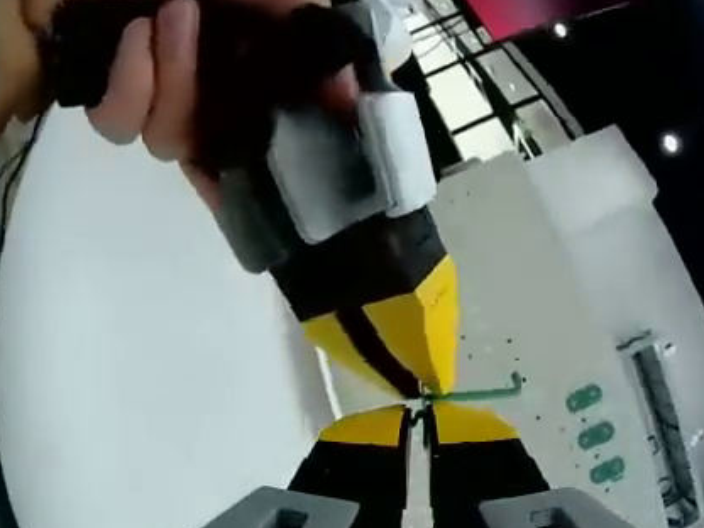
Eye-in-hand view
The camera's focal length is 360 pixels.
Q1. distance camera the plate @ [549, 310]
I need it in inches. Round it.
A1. 15 in

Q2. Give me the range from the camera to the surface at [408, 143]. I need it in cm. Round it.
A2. 9 cm

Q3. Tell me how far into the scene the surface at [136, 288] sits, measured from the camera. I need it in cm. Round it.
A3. 28 cm

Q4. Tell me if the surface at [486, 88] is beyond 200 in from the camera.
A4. no

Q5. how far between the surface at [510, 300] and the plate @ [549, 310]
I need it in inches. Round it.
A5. 2 in

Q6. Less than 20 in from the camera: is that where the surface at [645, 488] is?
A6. yes

